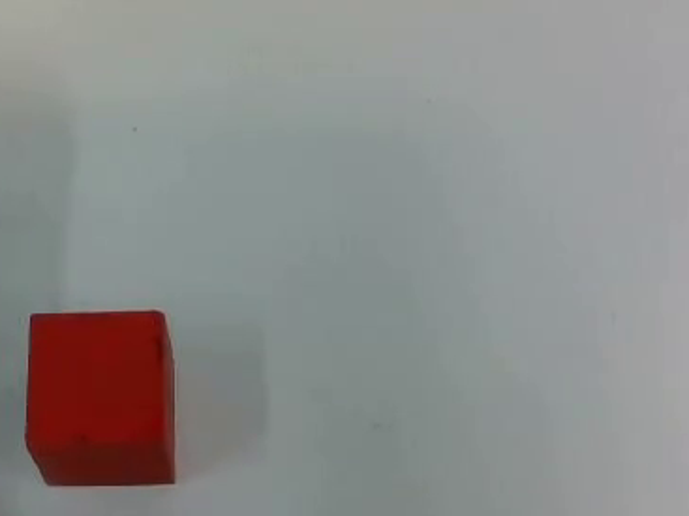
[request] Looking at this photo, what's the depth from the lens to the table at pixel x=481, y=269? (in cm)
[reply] ~45.7 cm
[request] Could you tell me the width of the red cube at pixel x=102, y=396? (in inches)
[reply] ~2.0 in
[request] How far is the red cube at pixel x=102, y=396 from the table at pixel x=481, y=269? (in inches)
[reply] ~6.6 in
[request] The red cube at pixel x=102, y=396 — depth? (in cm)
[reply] ~39.0 cm
